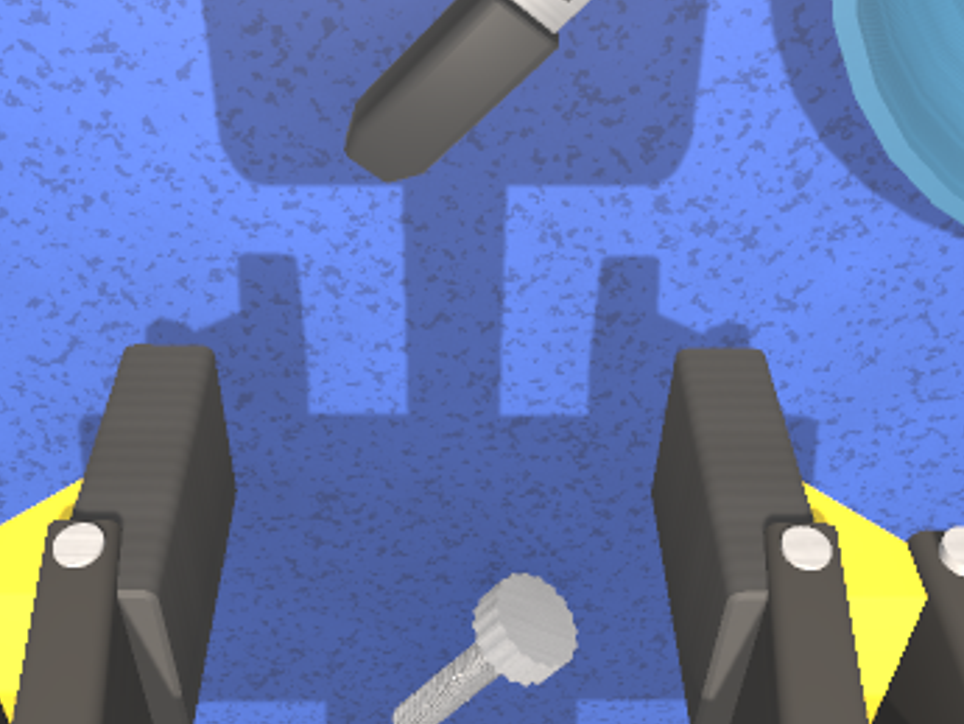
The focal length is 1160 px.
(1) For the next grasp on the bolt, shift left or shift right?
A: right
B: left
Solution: A
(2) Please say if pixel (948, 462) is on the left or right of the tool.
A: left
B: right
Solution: B
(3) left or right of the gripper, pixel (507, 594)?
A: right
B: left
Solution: A
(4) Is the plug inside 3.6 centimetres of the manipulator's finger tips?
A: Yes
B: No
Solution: B
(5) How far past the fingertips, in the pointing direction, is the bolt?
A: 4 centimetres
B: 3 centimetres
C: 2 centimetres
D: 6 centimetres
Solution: D
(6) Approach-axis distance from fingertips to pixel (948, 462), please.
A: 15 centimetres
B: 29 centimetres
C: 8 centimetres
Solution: C
